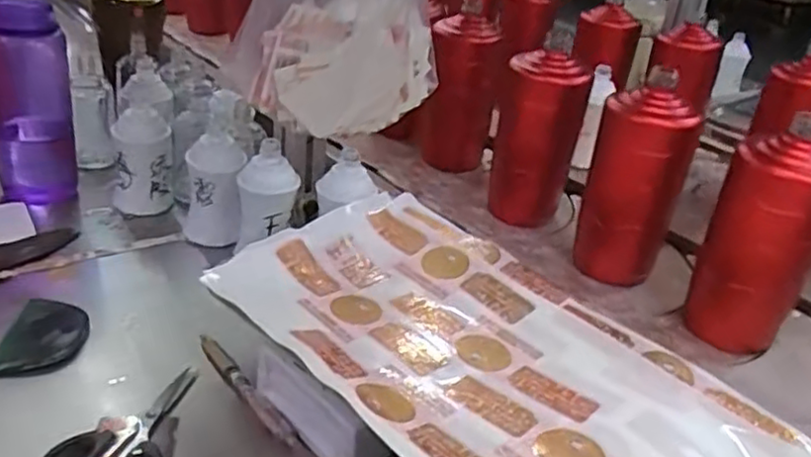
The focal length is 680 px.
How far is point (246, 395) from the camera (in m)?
0.50
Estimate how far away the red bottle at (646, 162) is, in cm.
61.5
